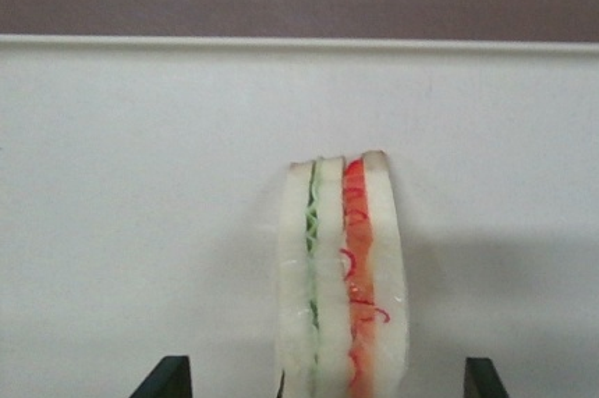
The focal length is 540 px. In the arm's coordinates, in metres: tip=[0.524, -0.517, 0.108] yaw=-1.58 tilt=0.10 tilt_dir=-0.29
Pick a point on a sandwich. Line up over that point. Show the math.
Sandwich: at (340, 317)
Spot straight below the gripper: (335, 338)
Offset right in the picture ≈ 0.002 m
Offset up in the picture ≈ 0.005 m
Picture right, in the arm's axes = (cos(yaw), sin(yaw)) = (cos(-1.58), sin(-1.58)) = (-0.009, -1.000)
Picture up, in the arm's axes = (-sin(yaw), cos(yaw)) = (1.000, -0.009)
Move = offset right × picture right + offset up × picture up = 0.002 × (-0.009, -1.000) + 0.005 × (1.000, -0.009) = (0.005, -0.002) m
Goal = tip + move = (0.524, -0.517) + (0.005, -0.002) = (0.529, -0.519) m
Distance to move = √(0.005² + (-0.002)²) = 0.005 m
Already lined up (within 0.02 m)? 0.005 < 0.02, so yes
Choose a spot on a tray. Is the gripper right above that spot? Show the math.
Tray: at (91, 178)
Spot straight below the gripper: (335, 338)
Offset right in the picture ≈ -0.119 m
Offset up in the picture ≈ 0.056 m
Picture right, in the arm's axes = (cos(yaw), sin(yaw)) = (cos(-1.58), sin(-1.58)) = (-0.009, -1.000)
Picture up, in the arm's axes = (-sin(yaw), cos(yaw)) = (1.000, -0.009)
Move = offset right × picture right + offset up × picture up = -0.119 × (-0.009, -1.000) + 0.056 × (1.000, -0.009) = (0.057, 0.118) m
Goal = tip + move = (0.524, -0.517) + (0.057, 0.118) = (0.581, -0.399) m
Distance to move = √(0.057² + 0.118²) = 0.131 m
Lined up (within 0.02 m)? 0.131 ≥ 0.02, so no
